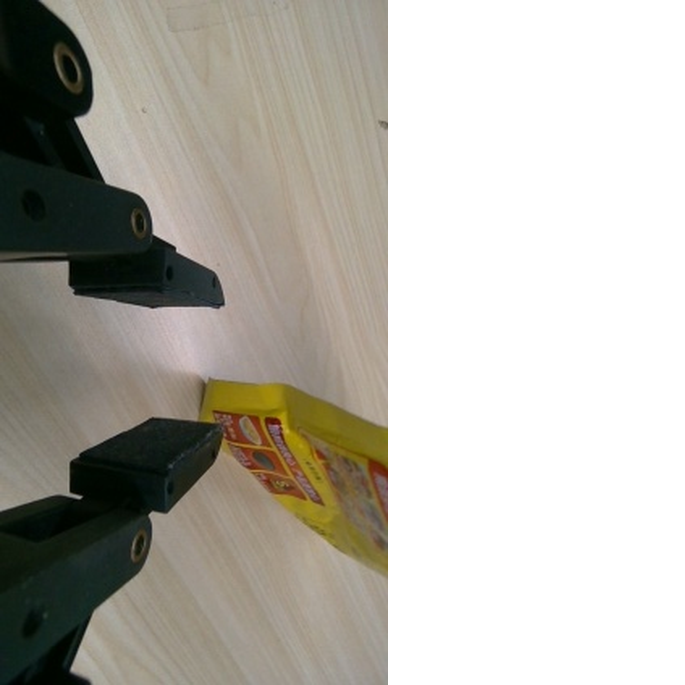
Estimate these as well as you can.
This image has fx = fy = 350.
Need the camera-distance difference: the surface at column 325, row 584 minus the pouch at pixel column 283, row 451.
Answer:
0.093 meters
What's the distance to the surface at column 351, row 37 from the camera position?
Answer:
0.222 meters
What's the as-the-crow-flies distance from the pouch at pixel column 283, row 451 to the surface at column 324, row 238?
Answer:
0.140 meters
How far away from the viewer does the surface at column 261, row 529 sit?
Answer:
0.199 meters
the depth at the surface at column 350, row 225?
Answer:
0.231 meters
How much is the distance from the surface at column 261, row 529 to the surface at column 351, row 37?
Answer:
0.308 meters
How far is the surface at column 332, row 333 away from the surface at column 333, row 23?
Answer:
0.189 meters
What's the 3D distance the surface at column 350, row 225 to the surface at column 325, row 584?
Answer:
0.240 meters
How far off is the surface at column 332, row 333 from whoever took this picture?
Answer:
0.225 meters
